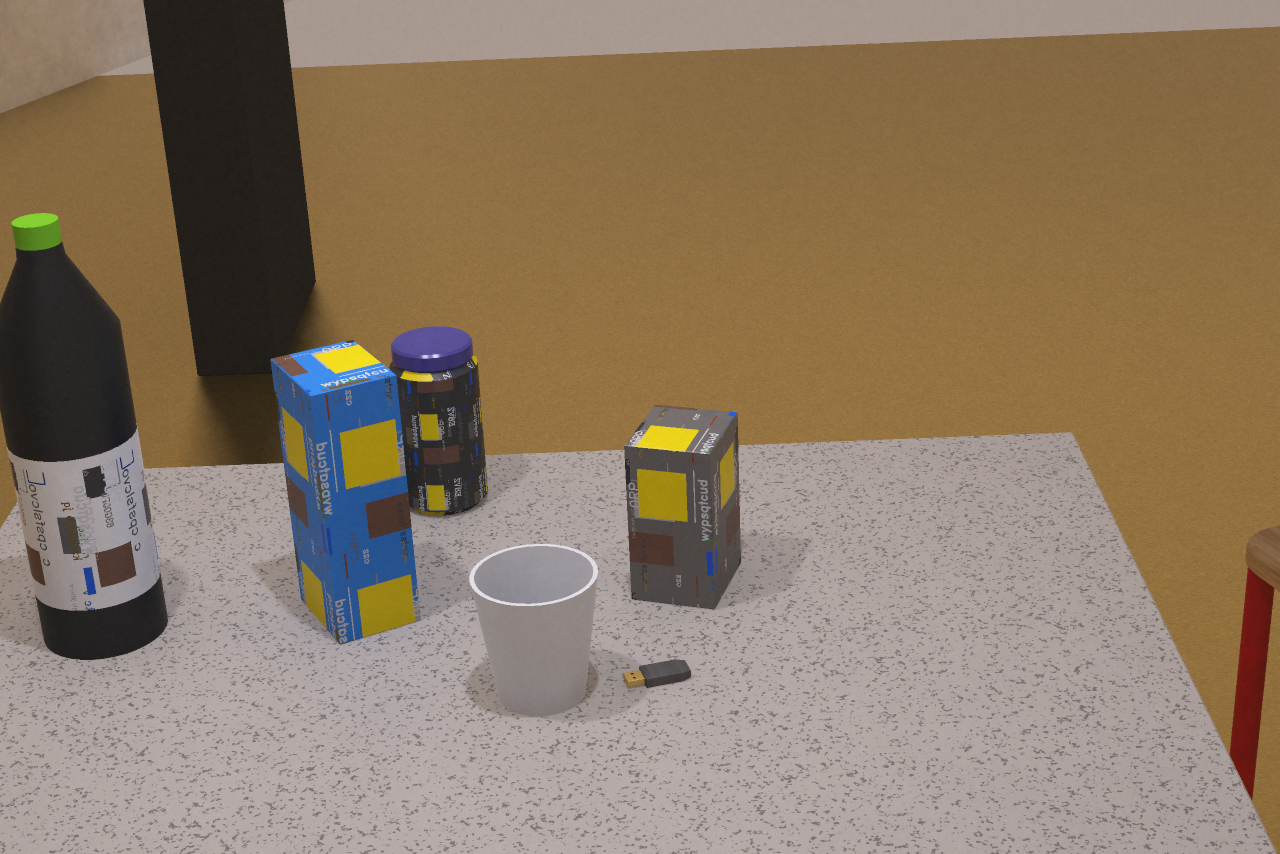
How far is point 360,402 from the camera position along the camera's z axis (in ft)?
4.422

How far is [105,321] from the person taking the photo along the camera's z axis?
4.378 ft

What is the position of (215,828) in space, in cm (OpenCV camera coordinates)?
(-25.9, 24.5, 121.3)

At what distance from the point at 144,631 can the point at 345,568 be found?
6.16 inches

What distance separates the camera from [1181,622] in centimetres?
277.0

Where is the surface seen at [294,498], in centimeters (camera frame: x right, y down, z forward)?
(-24.7, 5.1, 142.0)

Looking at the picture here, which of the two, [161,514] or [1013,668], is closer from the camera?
[1013,668]

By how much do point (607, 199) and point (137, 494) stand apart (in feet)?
10.776

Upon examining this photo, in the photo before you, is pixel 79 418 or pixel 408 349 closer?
pixel 79 418

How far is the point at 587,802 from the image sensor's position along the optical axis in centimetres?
122.2

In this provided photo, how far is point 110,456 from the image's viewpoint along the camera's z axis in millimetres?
1353

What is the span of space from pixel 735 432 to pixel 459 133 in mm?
3835

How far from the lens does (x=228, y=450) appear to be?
11.230ft

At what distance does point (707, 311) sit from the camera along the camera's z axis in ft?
12.893

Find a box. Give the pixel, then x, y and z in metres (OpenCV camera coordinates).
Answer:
[683, 505], at (0.031, 0.055, 1.403)

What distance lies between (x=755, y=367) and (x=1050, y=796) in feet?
8.124

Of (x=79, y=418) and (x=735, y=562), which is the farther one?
(x=735, y=562)

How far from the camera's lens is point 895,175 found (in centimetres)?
468.3
